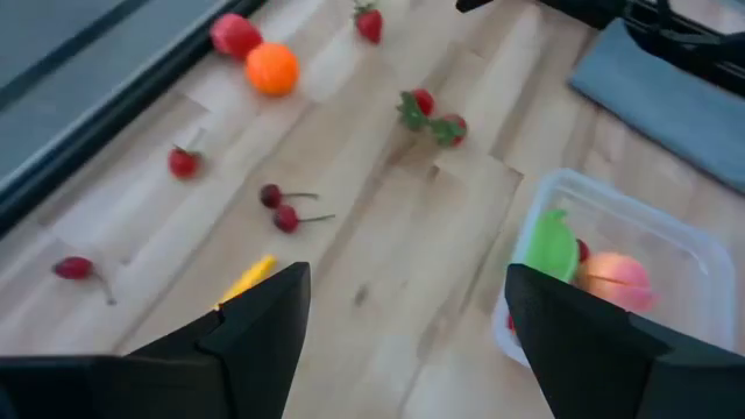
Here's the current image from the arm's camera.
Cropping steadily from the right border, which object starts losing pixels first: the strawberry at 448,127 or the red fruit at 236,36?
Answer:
the strawberry
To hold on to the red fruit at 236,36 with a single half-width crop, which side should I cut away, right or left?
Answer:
right
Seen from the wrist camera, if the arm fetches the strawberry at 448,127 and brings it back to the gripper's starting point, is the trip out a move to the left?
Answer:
no
